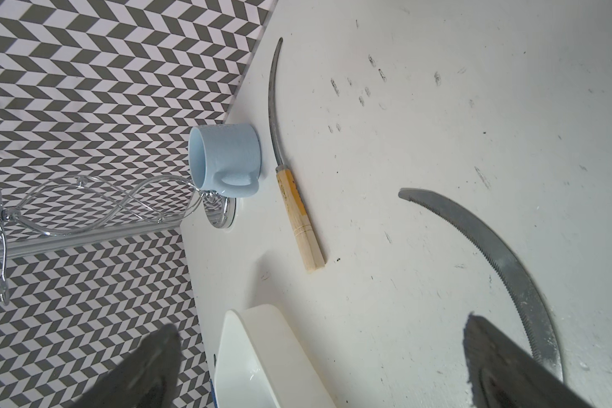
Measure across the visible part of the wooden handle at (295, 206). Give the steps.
True span ≈ 11.7 cm
Edge pixels: (283, 169), (316, 268)
Span in pixels = √((316 - 283)² + (268 - 169)²) = 104 px
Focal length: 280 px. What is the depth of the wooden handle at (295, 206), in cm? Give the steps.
Depth = focal length × true span / span in pixels = 280 × 11.7 / 104 = 31.5 cm
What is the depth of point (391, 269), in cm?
25.3
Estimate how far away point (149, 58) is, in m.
0.418
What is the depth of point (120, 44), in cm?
38.5
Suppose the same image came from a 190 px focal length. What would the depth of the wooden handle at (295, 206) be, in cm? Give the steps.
Depth = focal length × true span / span in pixels = 190 × 11.7 / 104 = 21.4 cm
